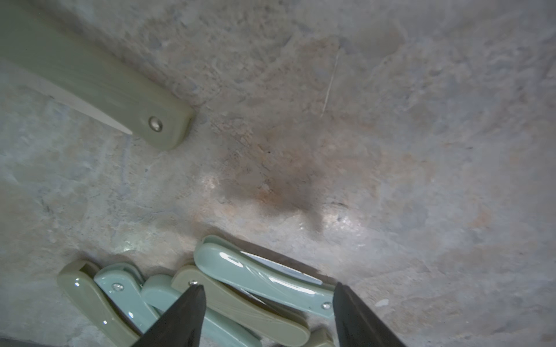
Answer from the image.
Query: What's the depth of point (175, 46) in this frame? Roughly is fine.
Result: ~7 centimeters
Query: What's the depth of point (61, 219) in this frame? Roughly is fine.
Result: ~11 centimeters
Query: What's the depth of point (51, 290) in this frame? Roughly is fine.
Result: ~13 centimeters
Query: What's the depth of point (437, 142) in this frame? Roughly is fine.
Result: ~9 centimeters
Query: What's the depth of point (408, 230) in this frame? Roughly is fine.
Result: ~11 centimeters
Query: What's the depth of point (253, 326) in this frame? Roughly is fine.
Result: ~13 centimeters
